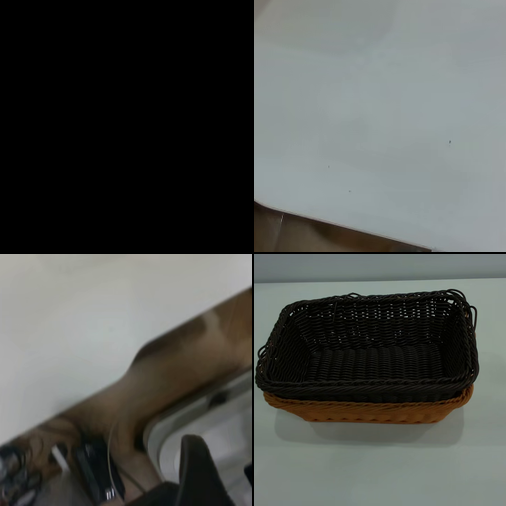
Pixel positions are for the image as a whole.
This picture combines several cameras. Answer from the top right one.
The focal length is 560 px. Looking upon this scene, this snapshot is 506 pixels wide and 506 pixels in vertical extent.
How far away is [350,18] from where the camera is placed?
451 mm

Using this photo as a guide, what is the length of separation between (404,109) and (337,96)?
5.4 cm

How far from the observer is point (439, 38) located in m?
0.453

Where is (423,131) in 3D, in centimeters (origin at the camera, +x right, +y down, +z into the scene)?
(3.4, 0.4, 44.4)

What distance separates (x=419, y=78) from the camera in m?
0.446

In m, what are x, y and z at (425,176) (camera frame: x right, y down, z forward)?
(0.035, 0.039, 0.441)

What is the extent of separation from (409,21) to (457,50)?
4.4 centimetres

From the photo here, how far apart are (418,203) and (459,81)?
0.101m

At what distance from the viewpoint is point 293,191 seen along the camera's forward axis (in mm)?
434

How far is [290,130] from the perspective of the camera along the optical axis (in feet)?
1.432

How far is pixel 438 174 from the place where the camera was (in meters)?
0.442

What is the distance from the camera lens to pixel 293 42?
1.465 feet

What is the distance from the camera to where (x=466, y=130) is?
1.466ft

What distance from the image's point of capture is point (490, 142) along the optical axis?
17.61 inches

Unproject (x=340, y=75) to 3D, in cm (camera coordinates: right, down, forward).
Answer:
(-3.1, -4.0, 44.5)

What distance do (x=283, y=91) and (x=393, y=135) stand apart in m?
0.093

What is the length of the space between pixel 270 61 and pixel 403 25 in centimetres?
10.9

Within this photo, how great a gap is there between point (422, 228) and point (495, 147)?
84mm
